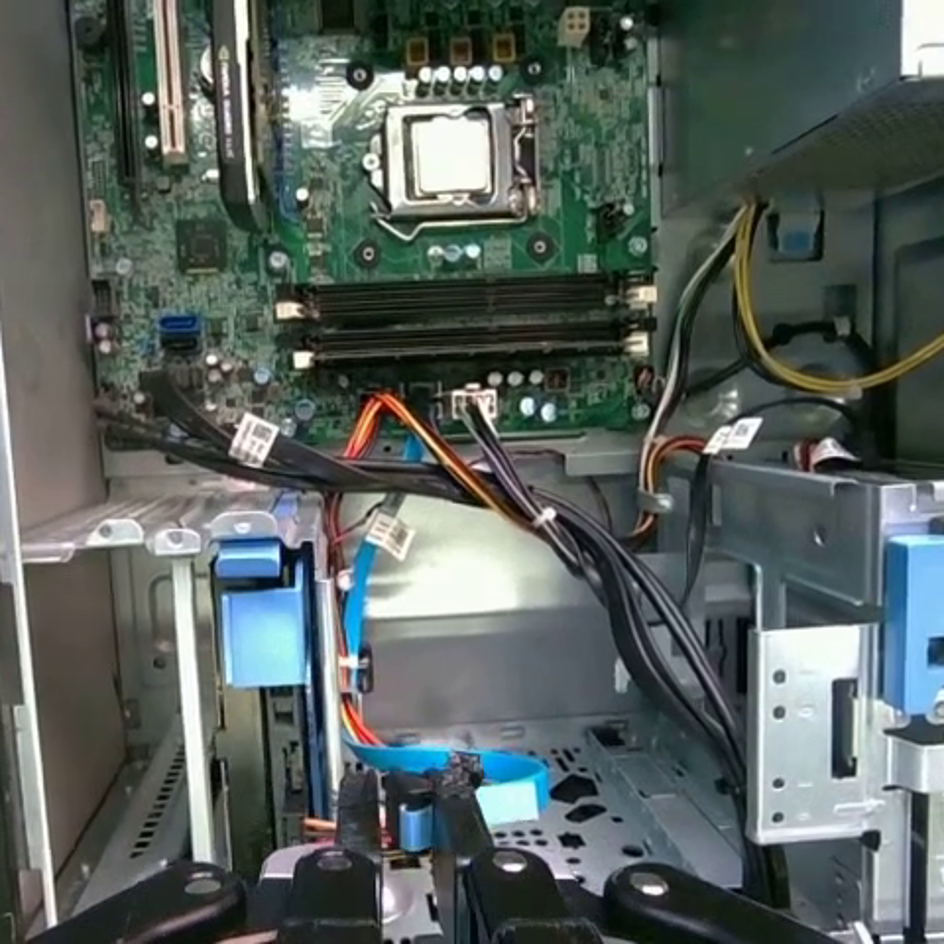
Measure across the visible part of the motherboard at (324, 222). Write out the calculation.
Actual size ≈ 24.2 cm
Endpoints: (87, 222), (649, 222)
Size in the image = 649 - 87 = 562 px
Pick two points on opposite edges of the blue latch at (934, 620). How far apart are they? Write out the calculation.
Actual size ≈ 4.5 cm
Endpoints: (934, 535), (934, 707)
Size in the image = 707 - 535 = 172 px
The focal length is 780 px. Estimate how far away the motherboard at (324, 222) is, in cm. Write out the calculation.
Depth = focal length * actual size / size in the image = 780 * 24.2 / 562 = 33.6 cm
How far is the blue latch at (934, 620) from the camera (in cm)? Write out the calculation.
Depth = focal length * actual size / size in the image = 780 * 4.5 / 172 = 20.4 cm
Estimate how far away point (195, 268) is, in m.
0.332
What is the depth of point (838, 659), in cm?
20.8
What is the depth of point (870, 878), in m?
0.218
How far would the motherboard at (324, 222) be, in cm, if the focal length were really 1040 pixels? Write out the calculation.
Depth = focal length * actual size / size in the image = 1040 * 24.2 / 562 = 44.8 cm
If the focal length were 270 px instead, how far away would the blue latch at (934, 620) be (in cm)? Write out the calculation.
Depth = focal length * actual size / size in the image = 270 * 4.5 / 172 = 7.1 cm
